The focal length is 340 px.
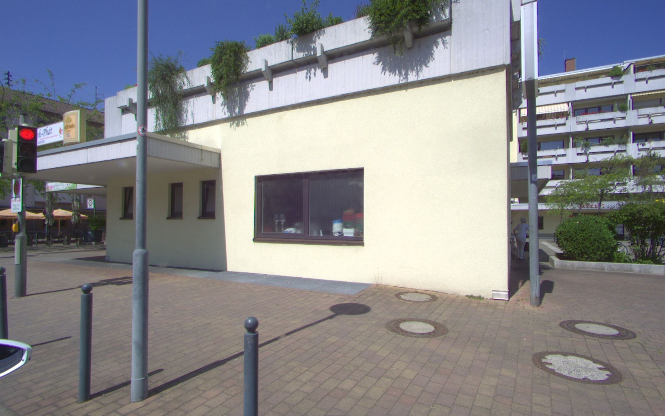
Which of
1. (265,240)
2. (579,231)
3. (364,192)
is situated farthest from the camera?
(579,231)

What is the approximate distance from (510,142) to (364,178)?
2.77m

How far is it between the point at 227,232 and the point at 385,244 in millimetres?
4312

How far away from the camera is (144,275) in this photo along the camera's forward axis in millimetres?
8213

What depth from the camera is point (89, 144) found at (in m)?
8.10

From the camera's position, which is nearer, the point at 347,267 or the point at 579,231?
the point at 347,267

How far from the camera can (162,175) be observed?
10134mm

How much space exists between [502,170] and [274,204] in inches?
259

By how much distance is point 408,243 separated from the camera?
6.59 metres

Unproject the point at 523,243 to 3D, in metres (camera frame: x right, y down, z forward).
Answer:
(7.10, 1.06, 12.65)

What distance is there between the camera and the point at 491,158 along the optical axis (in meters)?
5.95

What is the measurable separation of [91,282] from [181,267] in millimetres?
2397

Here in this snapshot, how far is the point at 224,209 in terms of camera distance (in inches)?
351

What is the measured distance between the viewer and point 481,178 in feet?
19.8

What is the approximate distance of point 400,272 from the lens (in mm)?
6649

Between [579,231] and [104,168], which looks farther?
[579,231]

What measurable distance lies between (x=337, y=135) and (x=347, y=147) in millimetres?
377

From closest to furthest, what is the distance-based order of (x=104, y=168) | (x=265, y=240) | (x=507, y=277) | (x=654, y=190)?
(x=507, y=277)
(x=265, y=240)
(x=104, y=168)
(x=654, y=190)

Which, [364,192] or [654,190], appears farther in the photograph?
[654,190]

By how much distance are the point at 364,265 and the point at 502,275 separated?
8.36 ft

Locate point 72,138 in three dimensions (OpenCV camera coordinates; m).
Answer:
(-6.59, -1.83, 8.60)

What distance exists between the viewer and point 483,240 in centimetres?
598

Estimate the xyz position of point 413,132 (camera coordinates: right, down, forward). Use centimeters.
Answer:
(156, -152, 660)
